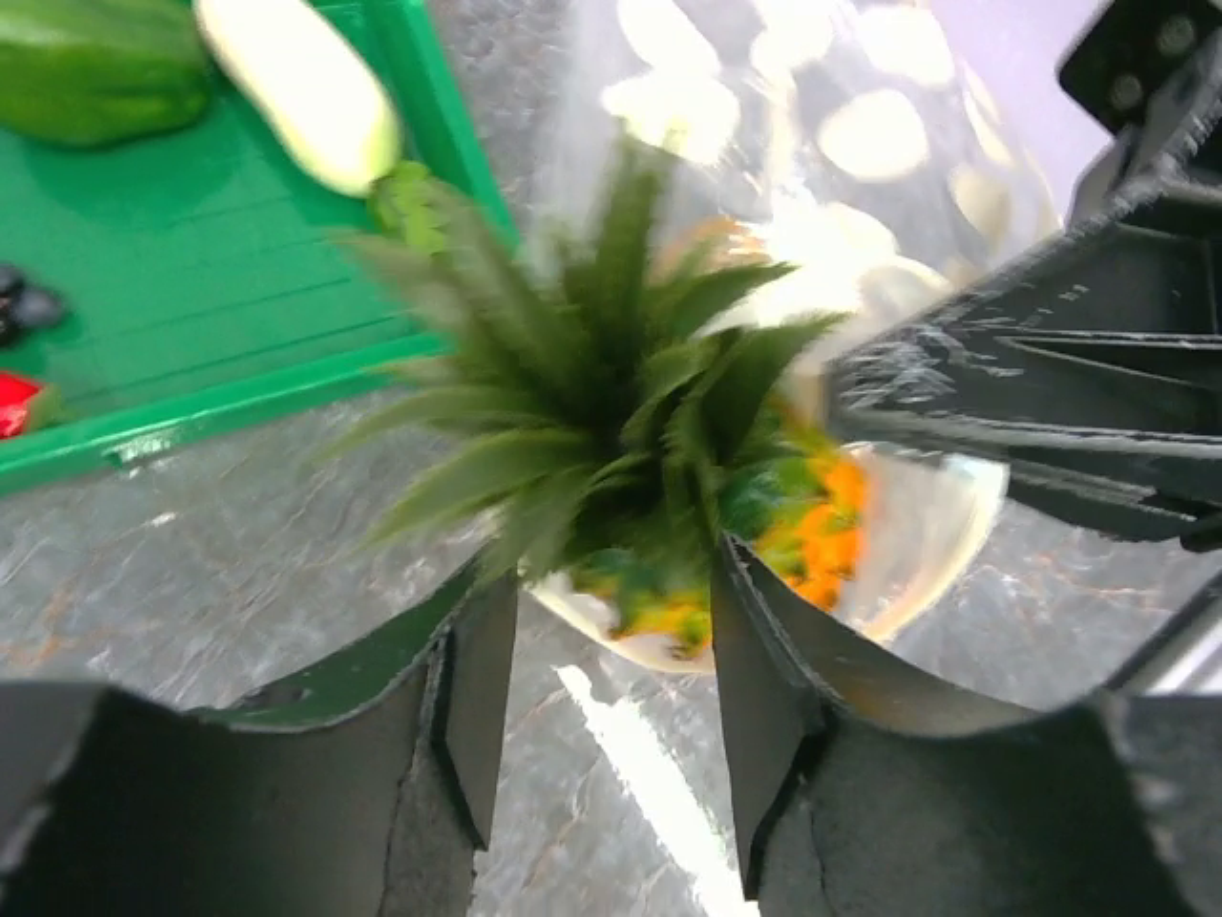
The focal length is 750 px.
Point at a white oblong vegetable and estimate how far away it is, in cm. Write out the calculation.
Pixel: (298, 71)
Endpoints: (261, 113), (348, 44)
Apparent span = √((348 − 261)² + (113 − 44)²) = 111 px
Real span ≈ 5.1 cm
Depth = focal length × real span ÷ apparent span = 750 × 5.1 ÷ 111 = 34.5 cm
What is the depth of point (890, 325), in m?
0.15
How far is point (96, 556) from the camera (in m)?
0.31
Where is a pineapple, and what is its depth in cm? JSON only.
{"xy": [613, 362], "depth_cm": 15.0}
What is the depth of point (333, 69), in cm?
33.6
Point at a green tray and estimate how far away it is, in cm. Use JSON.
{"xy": [222, 319], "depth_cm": 34.9}
